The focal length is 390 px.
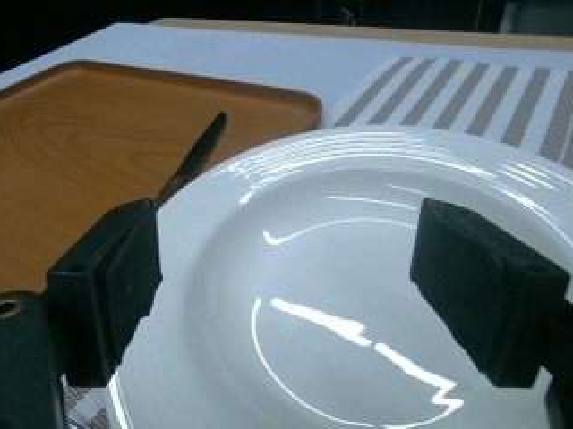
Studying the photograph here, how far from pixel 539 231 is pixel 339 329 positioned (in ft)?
0.304

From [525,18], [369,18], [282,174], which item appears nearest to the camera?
[282,174]

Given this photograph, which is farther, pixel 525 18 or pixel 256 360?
pixel 525 18

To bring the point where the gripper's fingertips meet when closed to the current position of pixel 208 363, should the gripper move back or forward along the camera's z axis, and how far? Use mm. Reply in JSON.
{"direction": "forward", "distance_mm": 36}

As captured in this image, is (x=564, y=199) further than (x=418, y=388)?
Yes

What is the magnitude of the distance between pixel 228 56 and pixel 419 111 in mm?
252

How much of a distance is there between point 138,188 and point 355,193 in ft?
0.486

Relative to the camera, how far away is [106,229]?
7.9 cm

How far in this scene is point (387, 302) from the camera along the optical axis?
0.175 metres

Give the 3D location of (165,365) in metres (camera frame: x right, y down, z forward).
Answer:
(-0.044, 0.055, 0.138)

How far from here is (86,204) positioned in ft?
0.836

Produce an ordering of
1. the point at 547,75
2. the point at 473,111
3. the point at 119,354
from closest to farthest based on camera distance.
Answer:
the point at 119,354, the point at 473,111, the point at 547,75

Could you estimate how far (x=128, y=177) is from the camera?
275 millimetres

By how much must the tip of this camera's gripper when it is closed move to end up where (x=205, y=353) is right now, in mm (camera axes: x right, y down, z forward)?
(-32, 49, 39)

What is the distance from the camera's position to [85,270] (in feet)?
0.215

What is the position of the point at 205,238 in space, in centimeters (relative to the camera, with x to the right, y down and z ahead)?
(-4.0, 1.2, 18.7)

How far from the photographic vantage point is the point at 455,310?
0.091m

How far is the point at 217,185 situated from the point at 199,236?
35 mm

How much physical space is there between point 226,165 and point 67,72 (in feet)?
1.233

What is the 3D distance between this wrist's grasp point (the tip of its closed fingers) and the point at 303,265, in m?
0.084

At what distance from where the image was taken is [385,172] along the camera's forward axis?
0.713ft

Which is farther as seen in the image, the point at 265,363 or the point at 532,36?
the point at 532,36

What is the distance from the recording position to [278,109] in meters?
0.330

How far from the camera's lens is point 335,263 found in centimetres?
19.4

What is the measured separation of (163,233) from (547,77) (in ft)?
1.072

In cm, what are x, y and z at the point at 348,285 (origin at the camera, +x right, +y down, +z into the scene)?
(2.8, 3.3, 18.4)

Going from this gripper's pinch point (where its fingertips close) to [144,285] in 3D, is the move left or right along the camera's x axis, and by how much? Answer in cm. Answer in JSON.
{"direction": "left", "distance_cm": 3.2}
